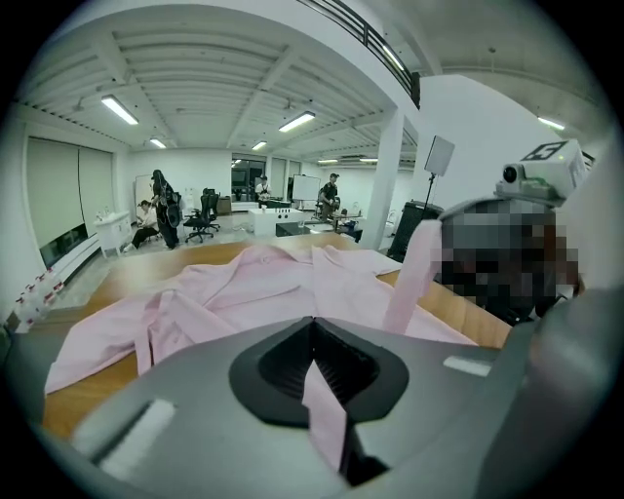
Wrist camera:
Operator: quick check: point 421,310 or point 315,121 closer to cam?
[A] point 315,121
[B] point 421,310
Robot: B
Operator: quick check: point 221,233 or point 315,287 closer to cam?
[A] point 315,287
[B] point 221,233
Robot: A
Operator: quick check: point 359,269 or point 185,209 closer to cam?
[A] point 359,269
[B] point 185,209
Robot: A
